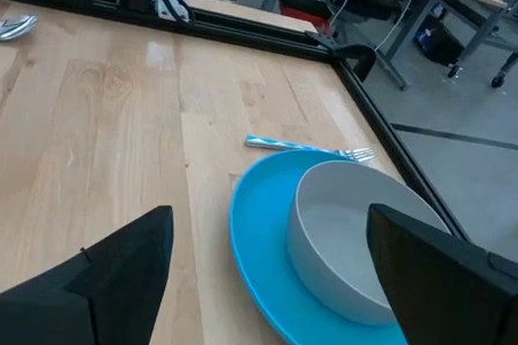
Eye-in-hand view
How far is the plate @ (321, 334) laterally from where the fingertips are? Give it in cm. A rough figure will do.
6 cm right, more or less.
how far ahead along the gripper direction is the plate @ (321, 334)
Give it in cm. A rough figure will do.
13 cm or so.
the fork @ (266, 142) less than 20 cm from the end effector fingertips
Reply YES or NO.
NO
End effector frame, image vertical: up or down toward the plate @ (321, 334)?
Nudge it down.
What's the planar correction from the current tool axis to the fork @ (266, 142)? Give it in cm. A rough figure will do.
Go 3 cm right and 9 cm down.
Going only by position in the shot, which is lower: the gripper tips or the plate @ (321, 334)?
The plate @ (321, 334) is lower in the shot.
